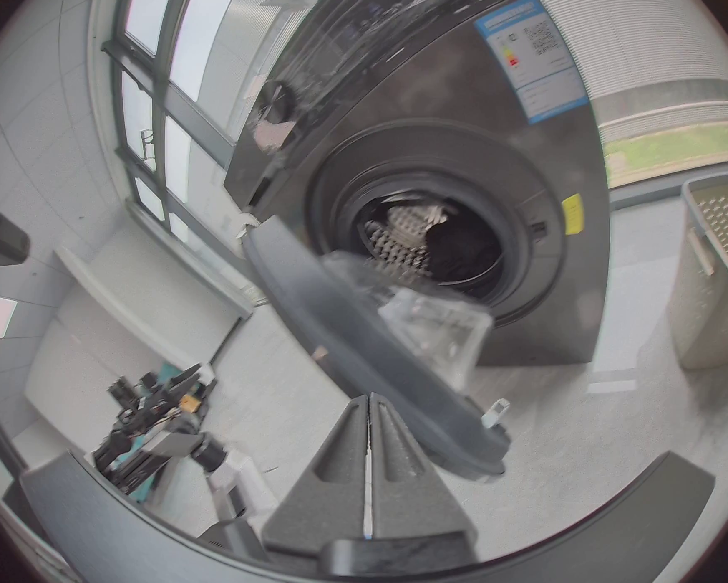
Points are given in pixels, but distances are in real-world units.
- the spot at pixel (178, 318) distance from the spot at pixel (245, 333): 1150 millimeters
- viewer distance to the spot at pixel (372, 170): 262 millimeters
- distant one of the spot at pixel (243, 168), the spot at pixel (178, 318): the spot at pixel (178, 318)
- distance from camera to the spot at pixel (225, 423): 1538 millimeters
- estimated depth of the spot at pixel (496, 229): 257 millimeters
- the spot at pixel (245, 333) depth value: 2821 millimeters
